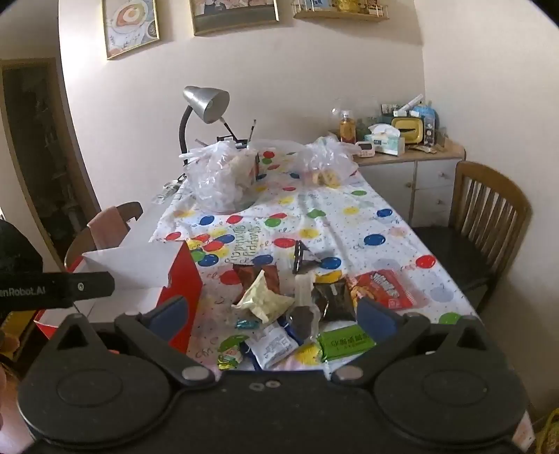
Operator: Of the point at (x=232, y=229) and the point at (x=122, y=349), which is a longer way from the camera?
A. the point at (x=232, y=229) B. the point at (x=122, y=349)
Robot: A. the point at (x=232, y=229)
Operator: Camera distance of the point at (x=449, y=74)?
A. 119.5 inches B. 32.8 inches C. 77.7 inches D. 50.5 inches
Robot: B. 32.8 inches
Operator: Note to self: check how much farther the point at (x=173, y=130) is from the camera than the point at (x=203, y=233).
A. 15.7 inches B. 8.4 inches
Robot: A. 15.7 inches
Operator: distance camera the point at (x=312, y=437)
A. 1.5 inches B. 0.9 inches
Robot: A. 1.5 inches
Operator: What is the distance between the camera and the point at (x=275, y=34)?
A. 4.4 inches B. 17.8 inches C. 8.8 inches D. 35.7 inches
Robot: D. 35.7 inches
